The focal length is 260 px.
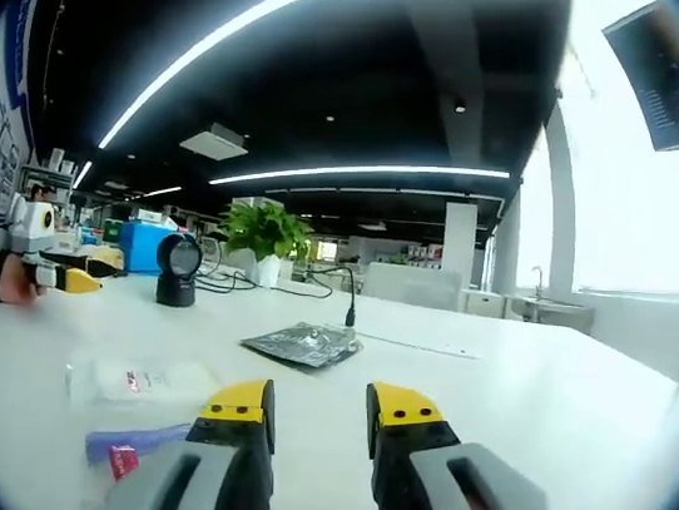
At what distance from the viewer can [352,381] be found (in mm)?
261

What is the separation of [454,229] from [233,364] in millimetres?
5364

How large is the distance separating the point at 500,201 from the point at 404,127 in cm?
279.5

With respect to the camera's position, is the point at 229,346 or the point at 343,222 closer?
the point at 229,346

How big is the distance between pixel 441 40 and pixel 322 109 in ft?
5.734

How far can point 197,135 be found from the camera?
3339 millimetres

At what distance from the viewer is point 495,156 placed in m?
3.140

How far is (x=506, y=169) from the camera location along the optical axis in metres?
3.376

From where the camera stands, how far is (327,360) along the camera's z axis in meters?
0.305

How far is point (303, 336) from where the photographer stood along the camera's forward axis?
384 millimetres

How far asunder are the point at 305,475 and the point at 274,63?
3000 millimetres

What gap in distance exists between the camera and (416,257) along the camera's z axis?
523.8cm

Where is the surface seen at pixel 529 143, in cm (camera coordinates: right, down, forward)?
(246.3, -143.8, 256.3)

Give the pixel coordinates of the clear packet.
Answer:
(142, 382)

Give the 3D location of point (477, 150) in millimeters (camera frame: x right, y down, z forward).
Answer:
(1940, -1449, 3149)

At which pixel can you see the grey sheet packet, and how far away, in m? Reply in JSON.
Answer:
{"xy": [306, 345], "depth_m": 0.344}

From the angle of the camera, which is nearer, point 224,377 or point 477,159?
point 224,377

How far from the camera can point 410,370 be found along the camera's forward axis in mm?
311

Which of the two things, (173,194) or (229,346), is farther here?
(173,194)
